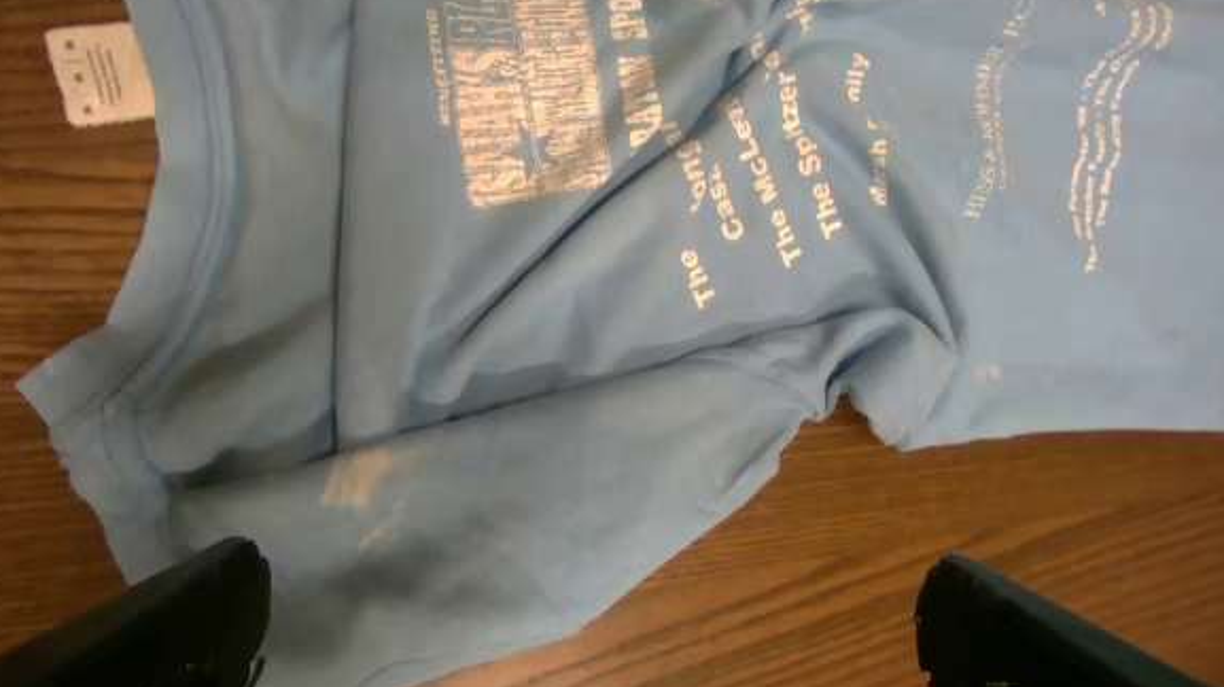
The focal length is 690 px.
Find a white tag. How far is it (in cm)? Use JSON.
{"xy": [94, 49], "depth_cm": 19.3}
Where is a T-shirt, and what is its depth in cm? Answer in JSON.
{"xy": [599, 204], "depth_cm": 24.2}
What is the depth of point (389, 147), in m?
0.218
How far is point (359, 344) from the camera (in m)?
0.224
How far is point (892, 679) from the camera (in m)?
0.308
